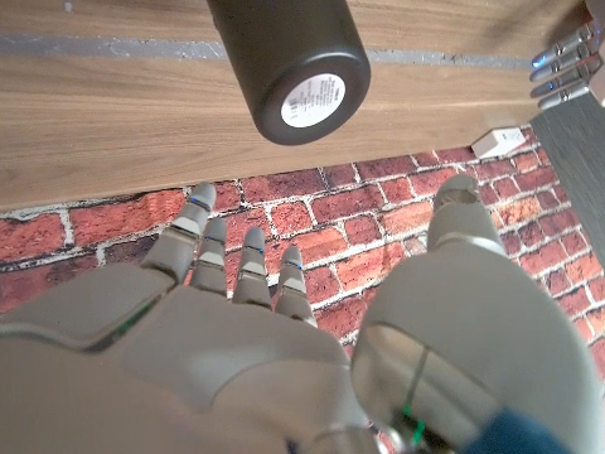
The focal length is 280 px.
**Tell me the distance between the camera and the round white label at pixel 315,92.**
0.158 meters

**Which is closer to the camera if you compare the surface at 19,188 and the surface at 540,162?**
The surface at 19,188

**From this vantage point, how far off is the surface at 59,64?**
0.262 meters

